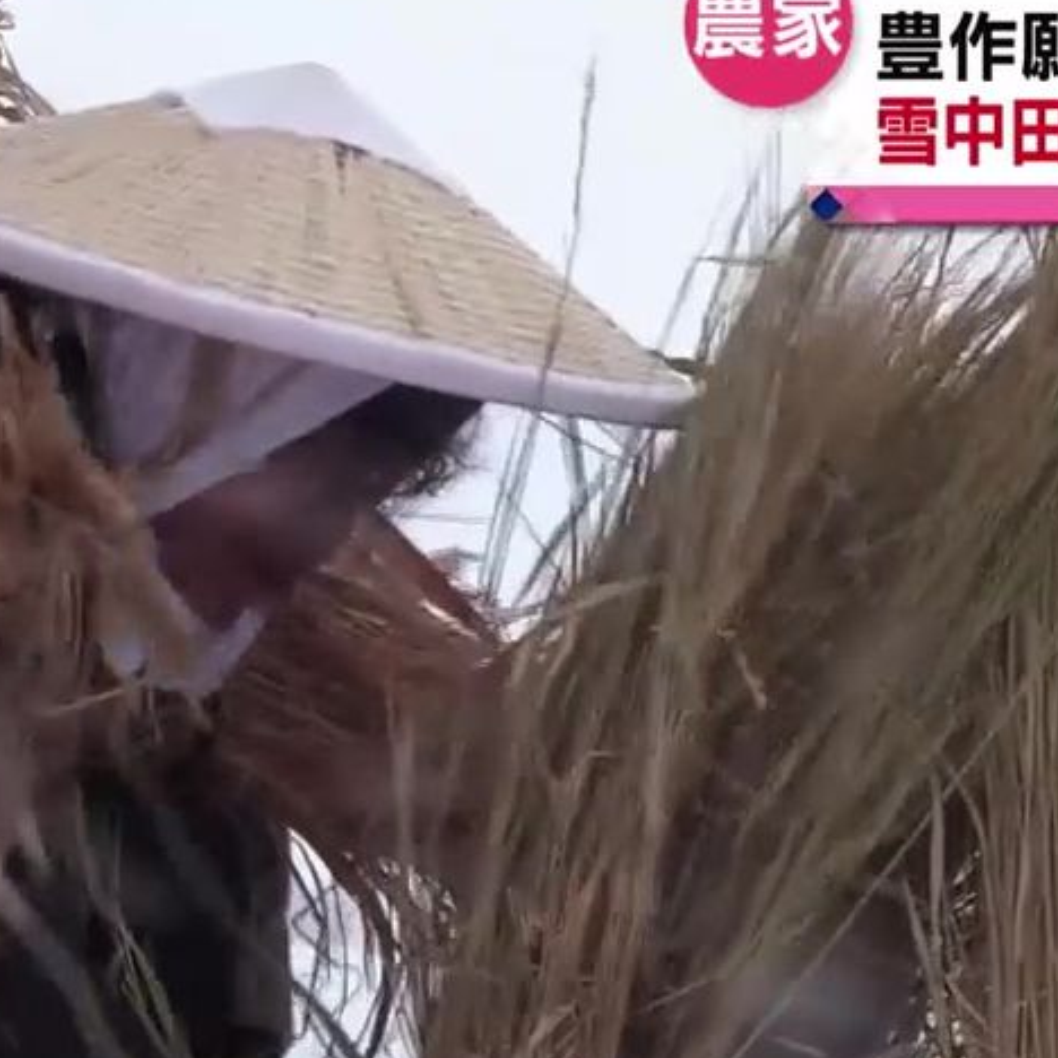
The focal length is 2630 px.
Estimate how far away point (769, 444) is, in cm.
121.1
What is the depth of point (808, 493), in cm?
124.7
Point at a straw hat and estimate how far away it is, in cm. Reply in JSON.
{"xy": [261, 245], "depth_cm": 127.2}
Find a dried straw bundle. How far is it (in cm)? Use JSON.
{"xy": [717, 801], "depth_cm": 127.6}
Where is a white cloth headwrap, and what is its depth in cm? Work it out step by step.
Position in the image: (200, 439)
Endpoints: (195, 695), (200, 337)
Size in the image = sqrt((200 - 195)^2 + (695 - 337)^2) = 358 px
Physical size: about 18.1 cm
Distance from the camera = focal length * physical size / size in the image = 2630 * 18.1 / 358 = 133.0 cm
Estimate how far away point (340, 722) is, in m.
1.56
